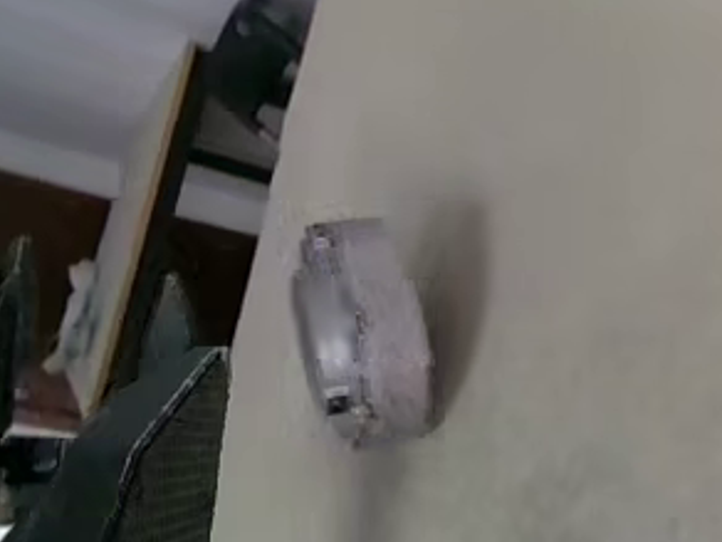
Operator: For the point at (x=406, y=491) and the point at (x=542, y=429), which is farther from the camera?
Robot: point at (x=406, y=491)
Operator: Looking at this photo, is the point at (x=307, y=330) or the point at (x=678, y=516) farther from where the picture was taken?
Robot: point at (x=307, y=330)
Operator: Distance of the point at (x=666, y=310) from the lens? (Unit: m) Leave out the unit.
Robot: 0.257
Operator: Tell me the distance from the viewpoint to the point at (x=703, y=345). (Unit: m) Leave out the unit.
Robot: 0.239
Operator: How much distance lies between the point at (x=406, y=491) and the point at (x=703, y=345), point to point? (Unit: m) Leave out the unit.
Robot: 0.180
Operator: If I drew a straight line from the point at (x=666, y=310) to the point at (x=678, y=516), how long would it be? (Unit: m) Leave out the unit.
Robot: 0.054
